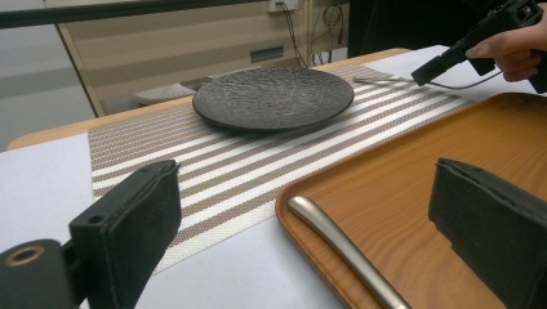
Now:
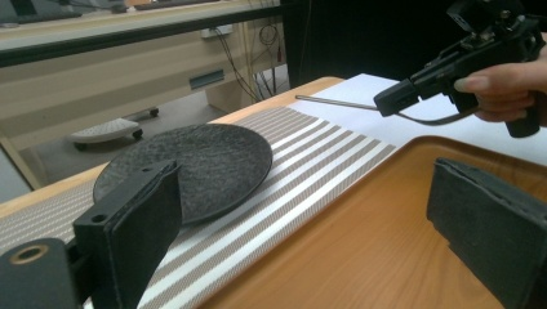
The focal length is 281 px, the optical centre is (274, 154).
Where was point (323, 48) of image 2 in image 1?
[388, 31]
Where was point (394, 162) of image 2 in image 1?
[477, 111]
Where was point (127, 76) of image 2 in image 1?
[195, 43]
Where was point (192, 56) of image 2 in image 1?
[257, 29]
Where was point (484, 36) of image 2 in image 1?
moved
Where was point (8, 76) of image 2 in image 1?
[99, 32]
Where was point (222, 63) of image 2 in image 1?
[284, 39]
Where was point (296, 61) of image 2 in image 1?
[358, 42]
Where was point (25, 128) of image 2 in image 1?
[106, 80]
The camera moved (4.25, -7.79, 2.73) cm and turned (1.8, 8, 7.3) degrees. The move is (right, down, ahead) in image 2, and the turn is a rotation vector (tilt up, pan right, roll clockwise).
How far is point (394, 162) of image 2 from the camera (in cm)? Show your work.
Match in image 1: (477, 111)
Lens distortion: small
With the camera's turn undone = (477, 111) rotated by (-1.8, -8, -7.3) degrees = (416, 102)
Shift in y = 102 - 162 = -60 px
Pixels from centre = 102 - 154 = -52 px
Depth = (focal length × move down - pixels from centre × move ahead) / shift = (281 × (-7.79) - (-52) × 2.73) / (-60) = (-2188.99 - (-141.96)) / (-60) = -2047.03 / (-60) = 34.1 cm
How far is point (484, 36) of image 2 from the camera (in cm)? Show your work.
Match in image 1: it moved, so can't triangulate
Estimated depth ≈ 24.6 cm
